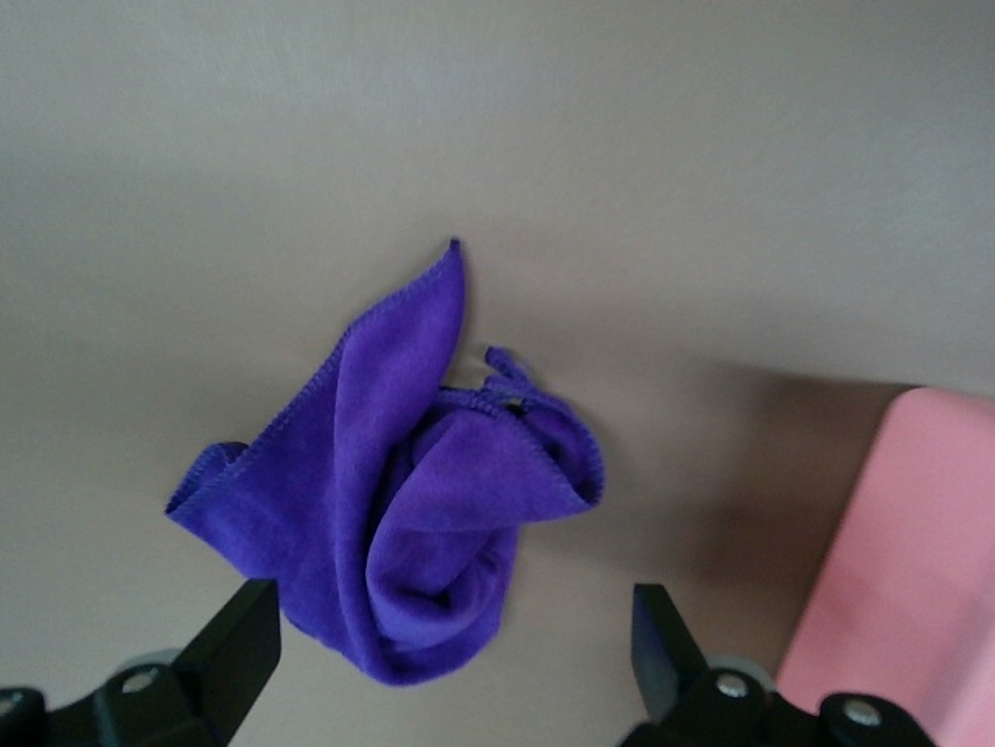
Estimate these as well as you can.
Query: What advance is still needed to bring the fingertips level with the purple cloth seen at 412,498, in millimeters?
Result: 78 millimeters
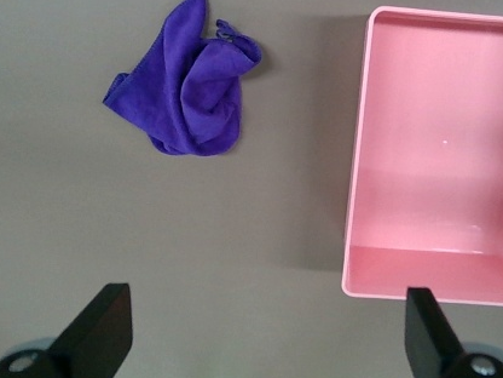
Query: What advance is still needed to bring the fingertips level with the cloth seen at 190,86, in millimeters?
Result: 374 millimeters
